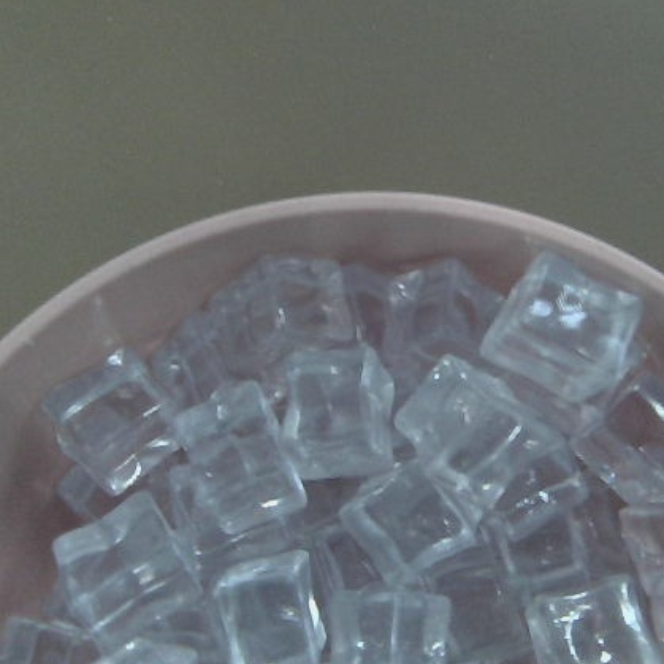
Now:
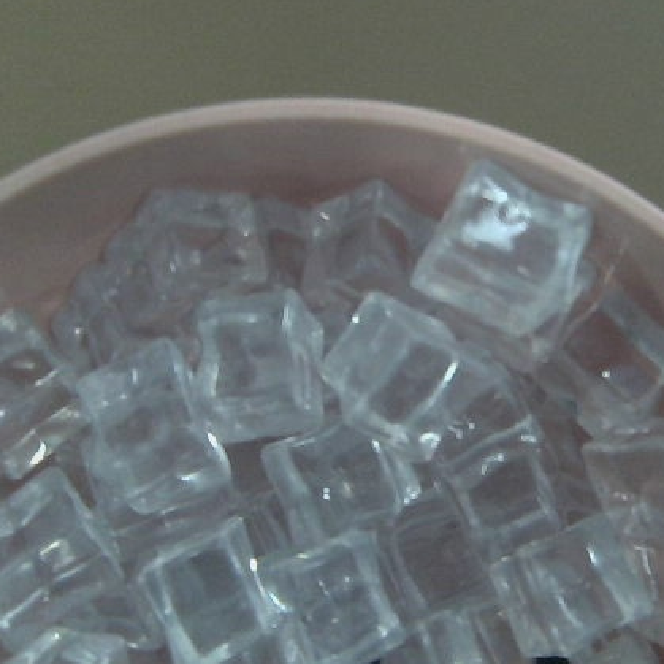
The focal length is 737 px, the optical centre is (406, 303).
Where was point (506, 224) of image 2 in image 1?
[566, 307]
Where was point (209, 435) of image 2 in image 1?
[290, 470]
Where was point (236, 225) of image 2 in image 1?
[326, 286]
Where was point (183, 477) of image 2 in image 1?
[262, 505]
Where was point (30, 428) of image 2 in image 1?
[132, 453]
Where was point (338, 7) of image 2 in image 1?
[399, 79]
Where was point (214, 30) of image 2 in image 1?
[286, 96]
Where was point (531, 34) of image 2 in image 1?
[574, 110]
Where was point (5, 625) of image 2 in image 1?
[99, 630]
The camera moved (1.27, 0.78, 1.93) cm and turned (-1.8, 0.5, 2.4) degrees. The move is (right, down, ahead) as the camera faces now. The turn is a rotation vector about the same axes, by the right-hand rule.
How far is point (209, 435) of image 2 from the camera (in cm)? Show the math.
Match in image 1: (290, 470)
Lens distortion: small
Corrected for the turn = (290, 470) rotated by (1.8, -0.5, -2.4) degrees = (291, 451)
Shift in x = 291 − 209 = 82 px
Pixels from centre = 291 − 406 = -115 px
Depth = (focal length × move right − pixels from centre × move ahead) / shift = (737 × 1.27 − (-115) × 1.93) / 82 = (935.99 − (-221.95)) / 82 = 1157.94 / 82 = 14.1 cm
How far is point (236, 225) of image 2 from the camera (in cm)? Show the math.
Match in image 1: (326, 286)
Lens distortion: small
Corrected for the turn = (326, 286) rotated by (1.8, -0.5, -2.4) degrees = (318, 266)
Shift in x = 318 − 236 = 82 px
Pixels from centre = 318 − 406 = -88 px
Depth = (focal length × move right − pixels from centre × move ahead) / shift = (737 × 1.27 − (-88) × 1.93) / 82 = (935.99 − (-169.84)) / 82 = 1105.83 / 82 = 13.5 cm
